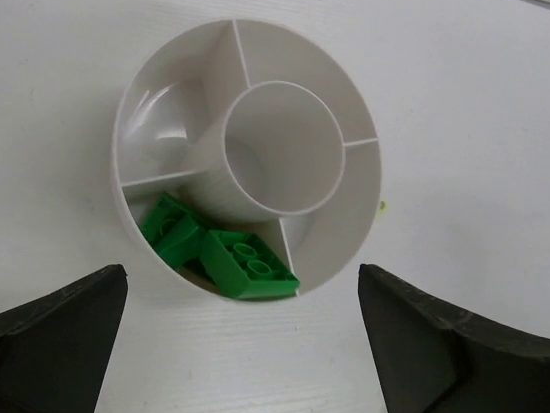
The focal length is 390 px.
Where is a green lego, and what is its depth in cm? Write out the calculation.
Position in the image: (242, 265)
Edge pixels: (201, 261), (289, 270)
Span in the image = sqrt((289 - 201)**2 + (270 - 261)**2) = 88 px
Real span ~ 4.6 cm
Distance = focal length * real span / span in the image = 390 * 4.6 / 88 = 20.4 cm
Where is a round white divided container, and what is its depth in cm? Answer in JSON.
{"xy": [242, 120], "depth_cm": 21.5}
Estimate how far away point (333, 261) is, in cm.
22.7
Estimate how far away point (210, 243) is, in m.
0.206
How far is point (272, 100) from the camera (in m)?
0.191
